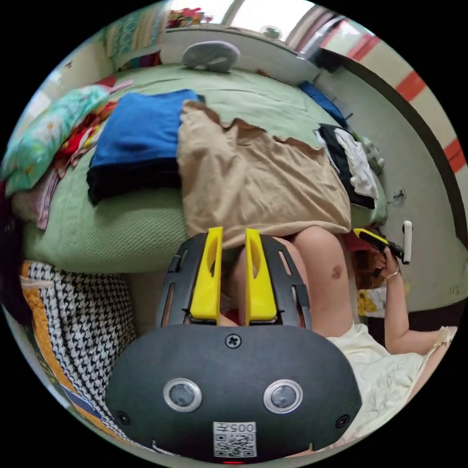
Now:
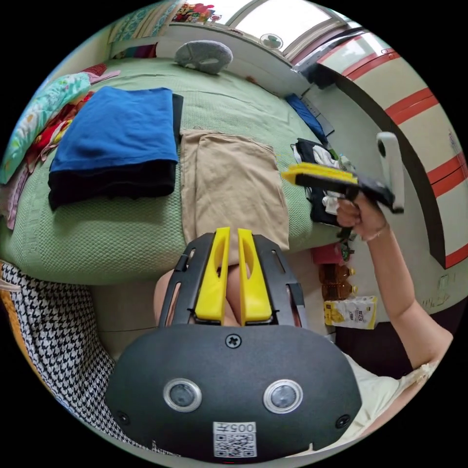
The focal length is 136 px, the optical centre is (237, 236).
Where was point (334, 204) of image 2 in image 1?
[362, 185]
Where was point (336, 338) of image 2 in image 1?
[368, 329]
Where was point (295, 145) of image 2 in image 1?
[317, 130]
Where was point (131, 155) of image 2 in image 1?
[172, 149]
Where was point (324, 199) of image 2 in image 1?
[352, 179]
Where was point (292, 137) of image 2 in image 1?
[313, 123]
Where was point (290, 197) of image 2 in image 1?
[320, 180]
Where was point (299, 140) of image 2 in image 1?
[321, 125]
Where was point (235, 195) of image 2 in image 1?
[270, 180]
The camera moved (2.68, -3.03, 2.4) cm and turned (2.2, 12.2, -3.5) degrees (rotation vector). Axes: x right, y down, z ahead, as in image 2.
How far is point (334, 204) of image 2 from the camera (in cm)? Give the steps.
In image 1: (362, 185)
Lens distortion: too large to triangulate
Depth by eye ≈ 47.8 cm
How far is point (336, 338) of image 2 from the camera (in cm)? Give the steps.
In image 1: (368, 329)
Lens distortion: too large to triangulate
Depth by eye ≈ 120.7 cm
